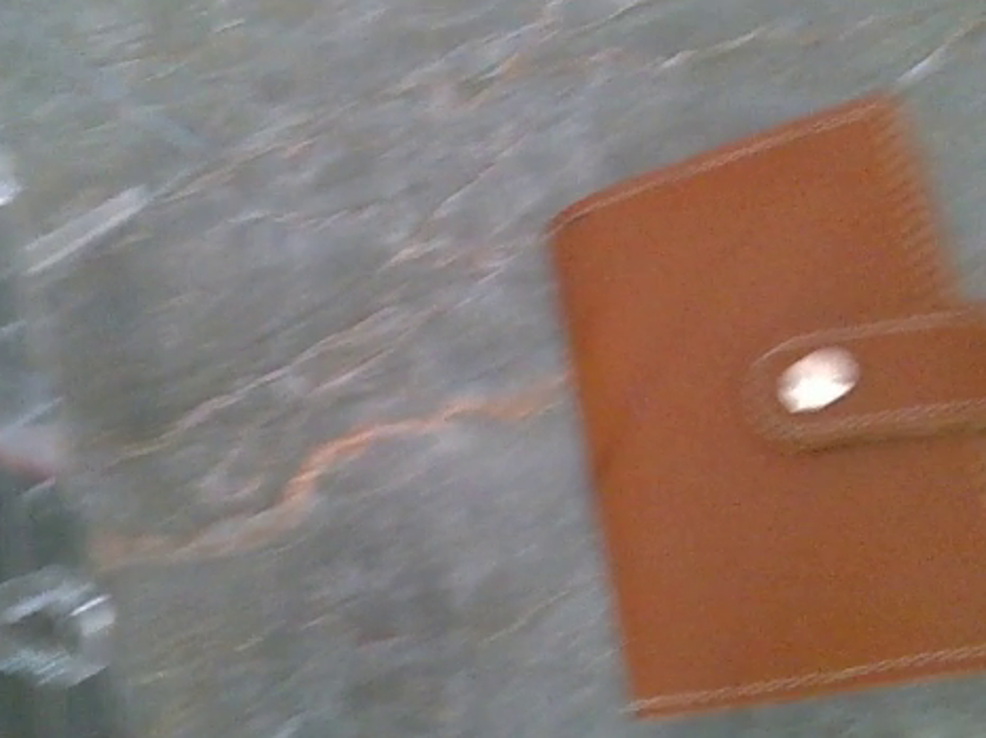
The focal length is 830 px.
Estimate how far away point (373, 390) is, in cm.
21.3
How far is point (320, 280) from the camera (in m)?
0.225
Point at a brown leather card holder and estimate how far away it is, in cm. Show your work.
Pixel: (805, 402)
Edge pixels: (751, 138), (849, 688)
Size in the image = √((849 - 751)² + (688 - 138)²) = 559 px
Actual size ≈ 10.4 cm
Distance = focal length × actual size / size in the image = 830 × 10.4 / 559 = 15.4 cm
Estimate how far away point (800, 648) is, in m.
0.146
